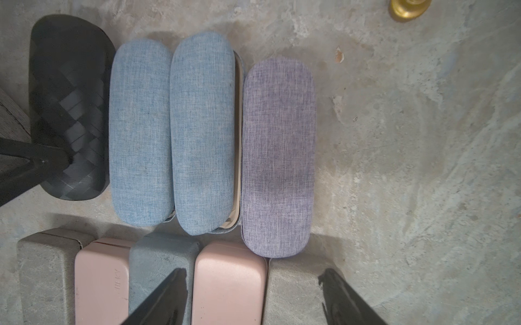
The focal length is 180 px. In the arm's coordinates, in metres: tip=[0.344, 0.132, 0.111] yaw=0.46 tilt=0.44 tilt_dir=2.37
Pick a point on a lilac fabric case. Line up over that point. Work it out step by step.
Lilac fabric case: pixel (279, 105)
Going straight down, the gripper lands at: (265, 229)
Gap right in the image ≈ 0.010 m
Gap up in the image ≈ 0.098 m
Image right, in the arm's axes = (cos(yaw), sin(yaw)) = (cos(0.46), sin(0.46)) = (0.896, 0.444)
Image up, in the arm's axes = (-sin(yaw), cos(yaw)) = (-0.444, 0.896)
Move = gap right × image right + gap up × image up = 0.010 × (0.896, 0.444) + 0.098 × (-0.444, 0.896) = (-0.035, 0.092) m
Target = tip + move = (0.344, 0.132) + (-0.035, 0.092) = (0.309, 0.224) m
Length of the move = √((-0.035)² + 0.092²) = 0.098 m
Lined up before moving (within 0.02 m)? 0.098 ≥ 0.02, so no
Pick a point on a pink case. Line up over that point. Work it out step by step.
Pink case: pixel (102, 260)
Going straight down, the gripper lands at: (265, 229)
Gap right in the image ≈ -0.170 m
Gap up in the image ≈ -0.042 m
Image right, in the arm's axes = (cos(yaw), sin(yaw)) = (cos(0.46), sin(0.46)) = (0.896, 0.444)
Image up, in the arm's axes = (-sin(yaw), cos(yaw)) = (-0.444, 0.896)
Move = gap right × image right + gap up × image up = -0.170 × (0.896, 0.444) + (-0.042) × (-0.444, 0.896) = (-0.134, -0.113) m
Target = tip + move = (0.344, 0.132) + (-0.134, -0.113) = (0.210, 0.019) m
Length of the move = √((-0.134)² + (-0.113)²) = 0.175 m
Lined up before moving (within 0.02 m)? 0.175 ≥ 0.02, so no
